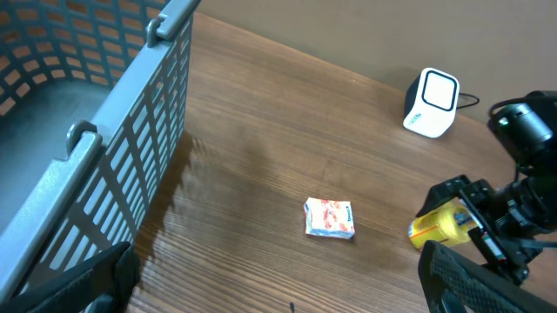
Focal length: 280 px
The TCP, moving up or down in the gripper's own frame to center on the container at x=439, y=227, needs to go 186 millimetres down.
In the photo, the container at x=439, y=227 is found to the right of the gripper.
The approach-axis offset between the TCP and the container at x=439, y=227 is 236 millimetres.
